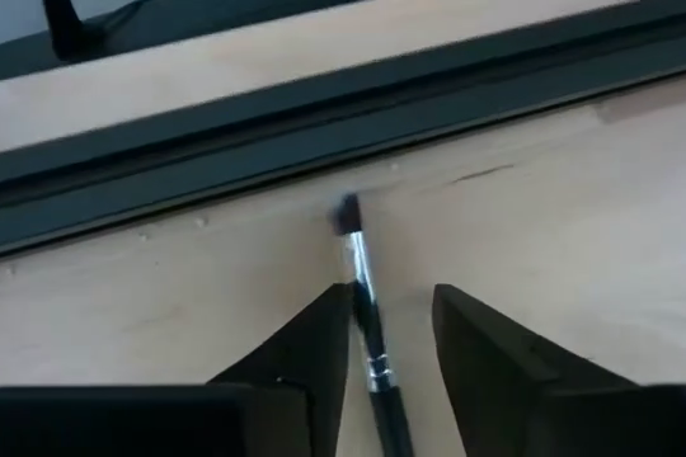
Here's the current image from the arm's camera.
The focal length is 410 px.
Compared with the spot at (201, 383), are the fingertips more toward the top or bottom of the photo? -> top
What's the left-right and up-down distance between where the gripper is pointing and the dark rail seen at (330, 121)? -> left 1.7 centimeters / up 4.7 centimeters
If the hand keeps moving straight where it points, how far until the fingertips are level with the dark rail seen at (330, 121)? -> approximately 0.6 centimeters
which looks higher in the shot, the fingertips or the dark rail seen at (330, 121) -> the dark rail seen at (330, 121)
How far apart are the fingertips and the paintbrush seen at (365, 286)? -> approximately 1.0 centimeters
